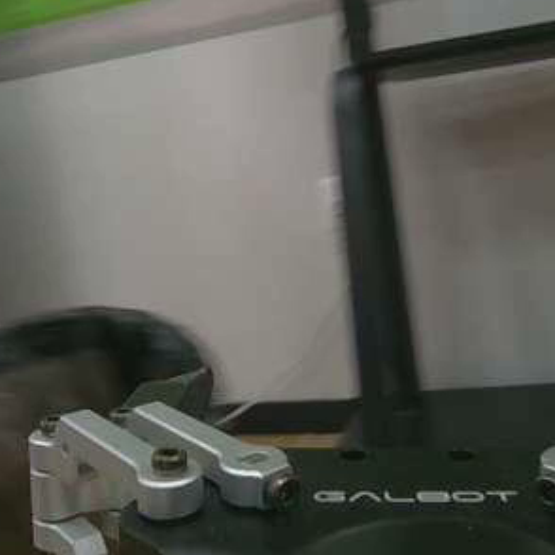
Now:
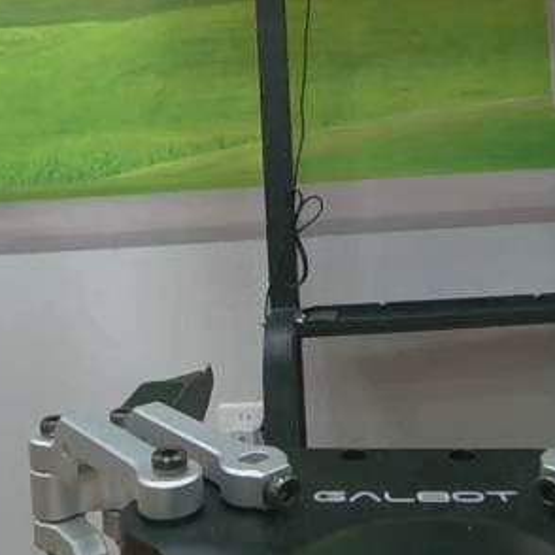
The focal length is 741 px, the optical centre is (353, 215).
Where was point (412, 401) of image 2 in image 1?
[511, 163]
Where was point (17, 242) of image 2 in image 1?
[125, 45]
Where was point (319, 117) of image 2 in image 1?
out of view
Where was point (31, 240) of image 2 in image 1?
[136, 42]
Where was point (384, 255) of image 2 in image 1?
[471, 12]
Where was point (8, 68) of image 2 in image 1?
out of view
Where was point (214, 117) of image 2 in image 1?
out of view
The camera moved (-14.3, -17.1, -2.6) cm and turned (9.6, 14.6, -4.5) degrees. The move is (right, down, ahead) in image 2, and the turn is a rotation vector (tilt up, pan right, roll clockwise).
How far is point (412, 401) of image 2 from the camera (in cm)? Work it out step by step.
In image 1: (511, 163)
Lens distortion: small
With the camera's turn undone = (511, 163) rotated by (-9.6, -14.6, 4.5) degrees = (318, 293)
Parallax in y = 293 − 401 = -108 px
Pixels from centre = 293 − 215 = 78 px
Depth = (focal length × move down − pixels from centre × move ahead) / parallax = (741 × (-17.1) − 78 × (-2.6)) / (-108) = (-12671.1 − (-202.8)) / (-108) = -12468.3 / (-108) = 115.4 cm
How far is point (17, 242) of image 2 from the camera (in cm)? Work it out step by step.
In image 1: (125, 45)
Lens distortion: small
With the camera's turn undone = (125, 45) rotated by (-9.6, -14.6, 4.5) degrees = (-83, 134)
Parallax in y = 134 − 242 = -108 px
Pixels from centre = 134 − 215 = -81 px
Depth = (focal length × move down − pixels from centre × move ahead) / parallax = (741 × (-17.1) − (-81) × (-2.6)) / (-108) = (-12671.1 − 210.6) / (-108) = -12881.7 / (-108) = 119.3 cm
